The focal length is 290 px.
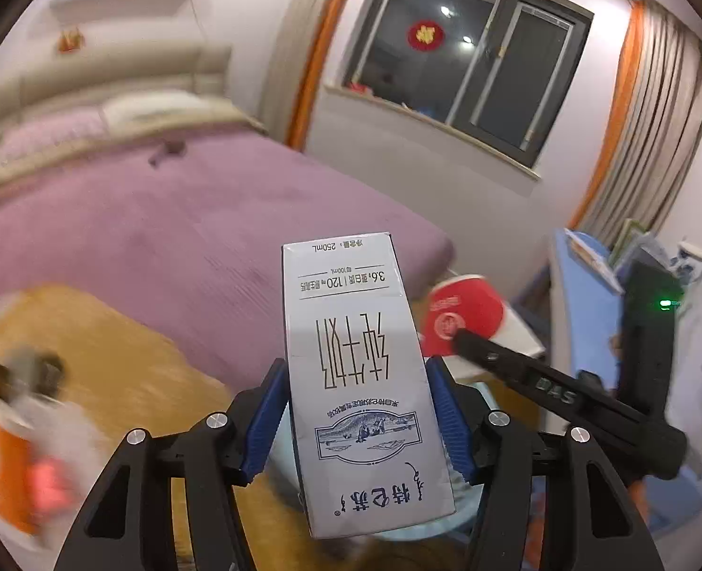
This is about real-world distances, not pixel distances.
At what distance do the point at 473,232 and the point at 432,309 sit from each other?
1696mm

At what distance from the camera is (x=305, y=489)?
0.277ft

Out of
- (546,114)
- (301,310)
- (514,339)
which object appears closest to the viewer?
(301,310)

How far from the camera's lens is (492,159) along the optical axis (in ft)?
4.81

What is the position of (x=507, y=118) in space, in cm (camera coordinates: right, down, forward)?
(94.4, -102.9, 138.1)

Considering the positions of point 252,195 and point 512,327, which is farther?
point 252,195

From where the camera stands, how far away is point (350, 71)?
180.0cm

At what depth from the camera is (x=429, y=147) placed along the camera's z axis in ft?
5.45

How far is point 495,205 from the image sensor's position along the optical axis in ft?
5.13

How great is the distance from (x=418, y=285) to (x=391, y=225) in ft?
0.82

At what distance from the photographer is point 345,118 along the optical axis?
1.90m

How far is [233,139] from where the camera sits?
1425mm

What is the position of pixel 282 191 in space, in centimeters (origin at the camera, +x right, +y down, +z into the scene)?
(-25.2, -34.6, 101.3)

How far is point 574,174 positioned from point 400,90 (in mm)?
1268

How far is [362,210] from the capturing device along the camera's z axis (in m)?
1.07

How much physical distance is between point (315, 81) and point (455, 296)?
2309mm

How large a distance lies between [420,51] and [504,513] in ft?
7.33

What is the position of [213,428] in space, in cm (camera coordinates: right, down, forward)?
(-4.0, 4.1, 7.0)

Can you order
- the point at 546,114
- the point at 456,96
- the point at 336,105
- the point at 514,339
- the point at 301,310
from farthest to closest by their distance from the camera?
the point at 336,105
the point at 456,96
the point at 546,114
the point at 514,339
the point at 301,310

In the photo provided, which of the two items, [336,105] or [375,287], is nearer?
[375,287]

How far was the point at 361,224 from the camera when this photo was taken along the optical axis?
0.98 m

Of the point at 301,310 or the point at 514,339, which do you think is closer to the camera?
the point at 301,310

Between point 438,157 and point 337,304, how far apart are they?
71.74 inches
